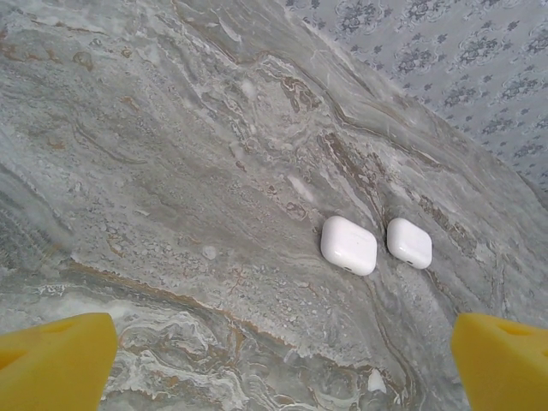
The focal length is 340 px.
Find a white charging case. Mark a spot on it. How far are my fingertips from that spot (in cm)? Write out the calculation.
Where the fingertips would meet: at (279, 330), depth ~ 9.3 cm
White charging case: at (348, 246), depth ~ 29.3 cm
Ahead = object depth - fingertip depth = 29.3 - 9.3 = 20.0 cm
Right of the fingertips ~ 6.5 cm
Down from the fingertips ~ 0.1 cm
Straight-line distance = sqrt(ahead**2 + right**2 + down**2) = sqrt(20.0**2 + 6.5**2 + 0.1**2) = 21.0 cm
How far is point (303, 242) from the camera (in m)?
0.293
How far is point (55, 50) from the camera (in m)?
0.233
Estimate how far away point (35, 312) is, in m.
0.174
